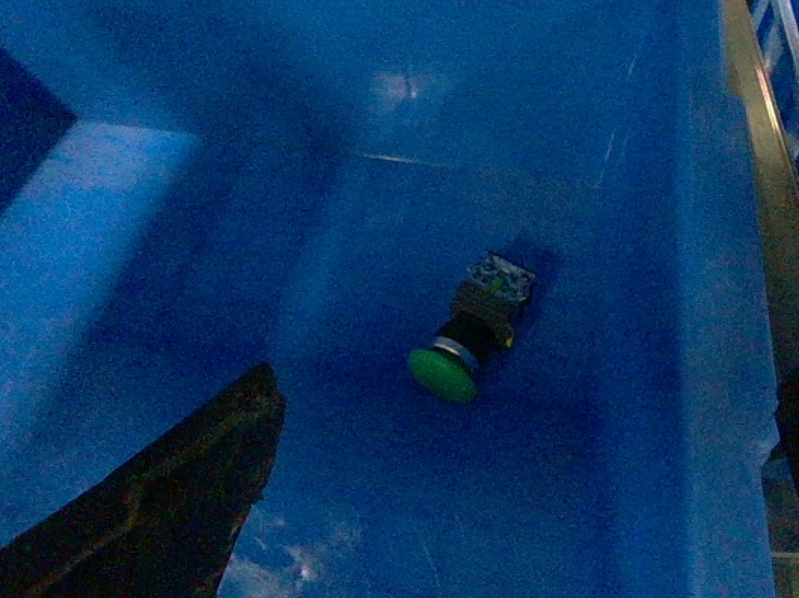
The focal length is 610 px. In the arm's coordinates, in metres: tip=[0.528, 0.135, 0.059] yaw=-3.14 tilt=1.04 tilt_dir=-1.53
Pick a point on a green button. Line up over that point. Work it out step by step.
Green button: pixel (462, 347)
Where the gripper would land: (526, 513)
Offset right in the picture: about -0.030 m
Offset up in the picture: about 0.072 m
Picture right, in the arm's axes = (cos(yaw), sin(yaw)) = (cos(-3.14), sin(-3.14)) = (-1.000, -0.002)
Picture up, in the arm's axes = (-sin(yaw), cos(yaw)) = (0.002, -1.000)
Move = offset right * picture right + offset up * picture up = -0.030 * (-1.000, -0.002) + 0.072 * (0.002, -1.000) = (0.030, -0.072) m
Target = tip + move = (0.528, 0.135) + (0.030, -0.072) = (0.558, 0.063) m
Length of the move = sqrt(0.030^2 + (-0.072)^2) = 0.078 m
Lined up before moving (within 0.02 m)? 0.078 >= 0.02, so no
